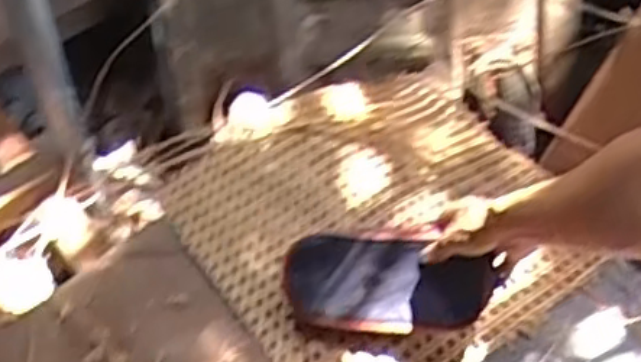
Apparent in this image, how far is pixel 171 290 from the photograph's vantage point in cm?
98.1

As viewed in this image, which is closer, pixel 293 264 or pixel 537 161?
pixel 293 264

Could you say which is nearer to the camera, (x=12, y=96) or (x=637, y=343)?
(x=637, y=343)

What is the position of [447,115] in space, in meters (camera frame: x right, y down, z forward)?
(0.178, -0.092, 1.198)

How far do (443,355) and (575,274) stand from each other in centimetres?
20.0

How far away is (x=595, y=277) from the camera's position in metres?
1.01

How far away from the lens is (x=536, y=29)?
128.7 centimetres

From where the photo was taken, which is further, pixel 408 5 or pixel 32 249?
pixel 408 5

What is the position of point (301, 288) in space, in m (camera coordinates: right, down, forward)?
(-0.020, 0.116, 0.919)

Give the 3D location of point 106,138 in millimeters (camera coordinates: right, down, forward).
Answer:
(-367, -73, 1455)

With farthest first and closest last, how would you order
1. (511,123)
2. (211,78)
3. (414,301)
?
(211,78) > (511,123) > (414,301)

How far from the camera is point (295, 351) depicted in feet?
3.03

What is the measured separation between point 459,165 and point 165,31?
0.49m

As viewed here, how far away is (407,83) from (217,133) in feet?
0.96

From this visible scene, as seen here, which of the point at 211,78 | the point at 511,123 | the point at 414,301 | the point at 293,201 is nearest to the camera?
the point at 414,301

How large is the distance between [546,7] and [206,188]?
1.931 ft

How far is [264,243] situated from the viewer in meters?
1.02

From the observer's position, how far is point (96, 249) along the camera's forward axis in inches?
44.89

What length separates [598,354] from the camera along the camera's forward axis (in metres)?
0.94

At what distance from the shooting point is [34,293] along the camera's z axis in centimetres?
122.0

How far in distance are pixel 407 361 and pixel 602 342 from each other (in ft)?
0.72

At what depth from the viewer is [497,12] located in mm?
1340

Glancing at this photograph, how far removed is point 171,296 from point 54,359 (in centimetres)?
14.5
